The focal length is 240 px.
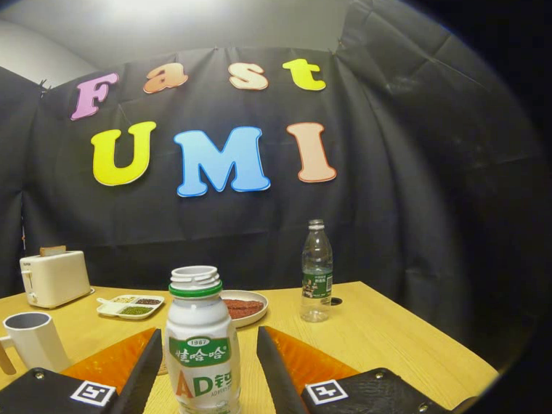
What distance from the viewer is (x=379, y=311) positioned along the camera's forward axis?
45.8 centimetres

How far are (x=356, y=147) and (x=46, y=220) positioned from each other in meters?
1.606

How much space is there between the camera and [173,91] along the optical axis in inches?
38.91

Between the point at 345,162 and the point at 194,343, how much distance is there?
101.1 centimetres

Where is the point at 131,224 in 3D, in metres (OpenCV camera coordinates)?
(-0.599, 0.074, 0.865)

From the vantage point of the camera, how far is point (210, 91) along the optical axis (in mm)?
1002

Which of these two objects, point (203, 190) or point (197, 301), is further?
point (203, 190)

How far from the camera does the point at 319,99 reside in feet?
3.491

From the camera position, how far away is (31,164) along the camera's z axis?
2.782ft

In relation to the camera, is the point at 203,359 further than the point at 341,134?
No

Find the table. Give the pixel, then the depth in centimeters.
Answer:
(381, 337), 33.3 centimeters

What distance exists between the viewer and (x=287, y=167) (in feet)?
3.202

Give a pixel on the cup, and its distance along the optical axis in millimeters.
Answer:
[35,341], 135 millimeters

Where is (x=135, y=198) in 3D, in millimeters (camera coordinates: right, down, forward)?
(-588, -56, 886)

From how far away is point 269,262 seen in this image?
2.953 ft

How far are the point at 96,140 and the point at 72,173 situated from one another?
0.236m

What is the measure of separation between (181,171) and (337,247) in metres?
0.729

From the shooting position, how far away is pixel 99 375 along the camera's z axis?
55 mm

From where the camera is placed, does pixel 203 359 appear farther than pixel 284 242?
No
